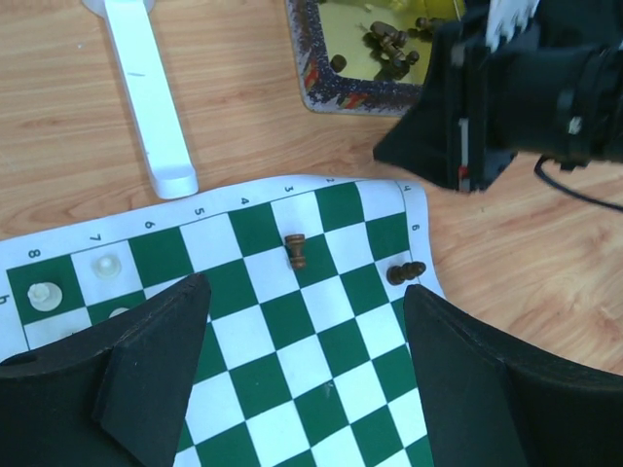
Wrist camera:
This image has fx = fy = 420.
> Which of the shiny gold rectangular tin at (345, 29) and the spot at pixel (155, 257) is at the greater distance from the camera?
the shiny gold rectangular tin at (345, 29)
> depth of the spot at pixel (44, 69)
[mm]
301 millimetres
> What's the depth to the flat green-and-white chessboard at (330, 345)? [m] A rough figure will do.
0.33 metres
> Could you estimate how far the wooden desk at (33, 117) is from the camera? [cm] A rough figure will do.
29 centimetres
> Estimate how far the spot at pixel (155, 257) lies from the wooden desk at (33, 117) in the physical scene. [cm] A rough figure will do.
13 centimetres
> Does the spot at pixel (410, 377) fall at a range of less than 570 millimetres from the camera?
yes
